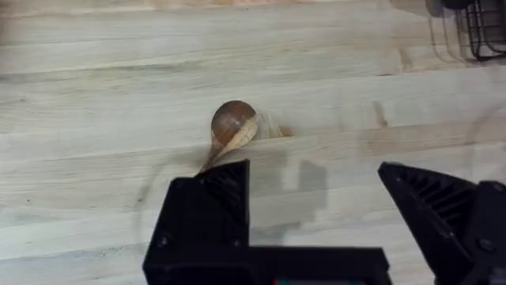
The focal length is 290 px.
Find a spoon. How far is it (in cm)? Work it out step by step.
Location: (234, 127)
Opposite edges: (211, 134), (247, 143)
Size in pixels = √((247 − 211)² + (143 − 134)²) = 37 px
Physical size ≈ 5.8 cm
Depth = focal length × physical size ÷ size in pixels = 290 × 5.8 ÷ 37 = 45.5 cm
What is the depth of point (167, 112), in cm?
46.0
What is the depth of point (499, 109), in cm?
50.9
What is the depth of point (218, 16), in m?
0.485
